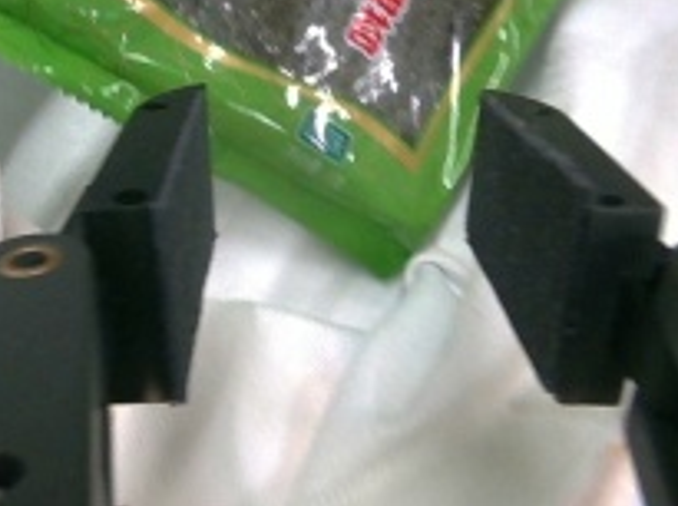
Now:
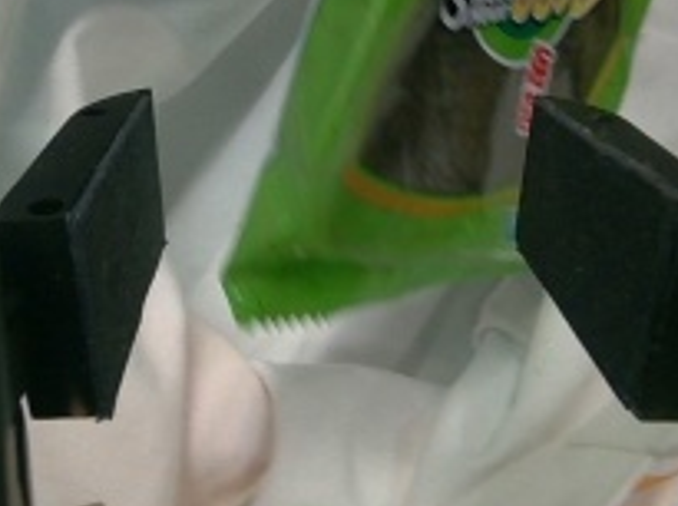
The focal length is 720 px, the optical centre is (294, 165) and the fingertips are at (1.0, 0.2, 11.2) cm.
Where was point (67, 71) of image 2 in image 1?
out of view
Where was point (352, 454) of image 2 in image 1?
[235, 414]
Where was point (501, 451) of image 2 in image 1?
[425, 413]
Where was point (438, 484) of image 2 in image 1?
[342, 454]
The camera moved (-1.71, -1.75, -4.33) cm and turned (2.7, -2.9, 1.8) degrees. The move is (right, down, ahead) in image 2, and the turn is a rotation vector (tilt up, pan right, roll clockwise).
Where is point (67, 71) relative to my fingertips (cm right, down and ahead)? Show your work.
Same point in image 1: out of view, so can't triangulate
Depth ≈ 16.0 cm
Right of the camera = (x - centre x) × depth / focal length = (67 - 294) × 16.0 / 720 = -5.0 cm
Down from the camera = (y - centre y) × depth / focal length = (71 - 165) × 16.0 / 720 = -2.1 cm
Offset = (right, down, depth) - fingertips = (-5.0, -2.1, 16.0) - (1.0, 0.2, 11.2) = (-6.0, -2.3, 4.8) cm
If I closed now, would that point be between the fingertips? no
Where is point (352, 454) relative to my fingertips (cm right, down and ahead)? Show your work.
Same point in image 1: (235, 414)
Lens distortion: small
With the camera's turn undone = (235, 414) rotated by (-2.7, 2.9, -1.8) degrees = (279, 453)
Disparity in x = 279 - 352 = -73 px
Pixels from centre = 279 - 294 = -15 px
Depth = (focal length × move right - pixels from centre × move ahead) / disparity = (720 × (-1.71) - (-15) × (-4.33)) / (-73) = (-1231.2 - 64.95) / (-73) = -1296.15 / (-73) = 17.8 cm
Right of the camera = (x - centre x) × depth / focal length = (352 - 294) × 17.8 / 720 = 1.4 cm
Down from the camera = (y - centre y) × depth / focal length = (454 - 165) × 17.8 / 720 = 7.1 cm
Offset = (right, down, depth) - fingertips = (1.4, 7.1, 17.8) - (1.0, 0.2, 11.2) = (0.4, 6.9, 6.6) cm
If I closed now, would that point be between the fingertips? no
